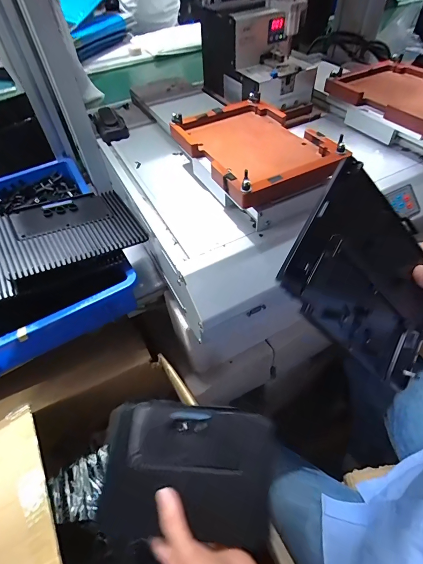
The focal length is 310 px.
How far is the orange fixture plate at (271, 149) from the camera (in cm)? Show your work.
Edge pixels: (184, 152), (350, 152)
True span ≈ 23.5 cm
Apparent span = 350 − 184 = 166 px
Distance from the camera = focal length × true span ÷ apparent span = 310 × 23.5 ÷ 166 = 43.9 cm
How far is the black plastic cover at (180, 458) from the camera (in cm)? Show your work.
Edge pixels: (104, 476), (272, 476)
True span ≈ 20.2 cm
Apparent span = 272 − 104 = 168 px
Distance from the camera = focal length × true span ÷ apparent span = 310 × 20.2 ÷ 168 = 37.3 cm
